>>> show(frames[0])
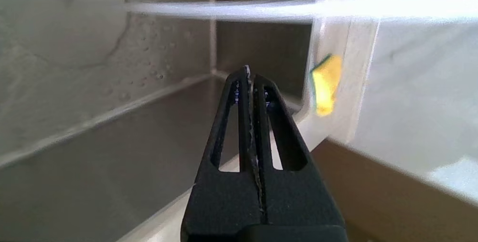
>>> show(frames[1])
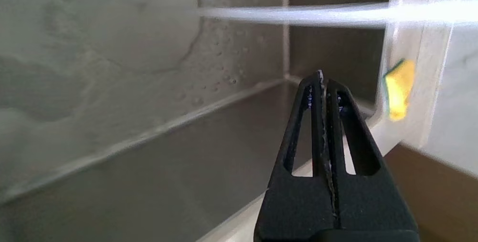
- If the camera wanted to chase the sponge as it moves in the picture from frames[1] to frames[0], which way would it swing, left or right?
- left
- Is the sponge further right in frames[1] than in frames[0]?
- yes
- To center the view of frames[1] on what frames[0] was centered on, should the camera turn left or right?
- right
